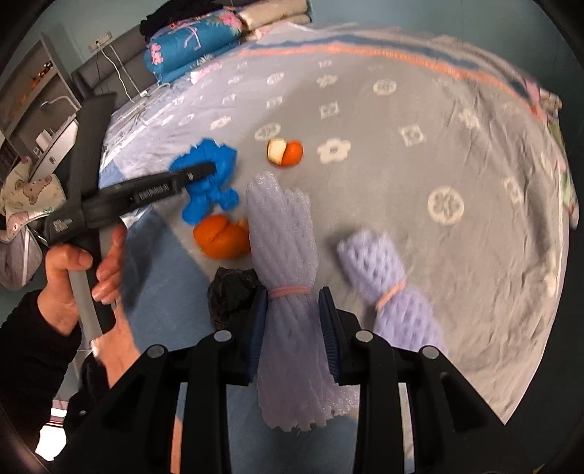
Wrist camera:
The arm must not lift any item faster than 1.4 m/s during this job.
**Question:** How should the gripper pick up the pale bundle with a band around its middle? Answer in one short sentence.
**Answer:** Close the jaws gently around its banded middle and lift it straight up.

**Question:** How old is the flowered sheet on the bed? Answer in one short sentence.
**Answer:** I can't tell the sheet's age from a photo.

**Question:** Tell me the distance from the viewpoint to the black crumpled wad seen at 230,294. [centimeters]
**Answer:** 14.9

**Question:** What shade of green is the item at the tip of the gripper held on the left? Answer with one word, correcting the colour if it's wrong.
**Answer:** Blue

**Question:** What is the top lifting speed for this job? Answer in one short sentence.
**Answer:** The top lifting speed is 1.4 m/s.

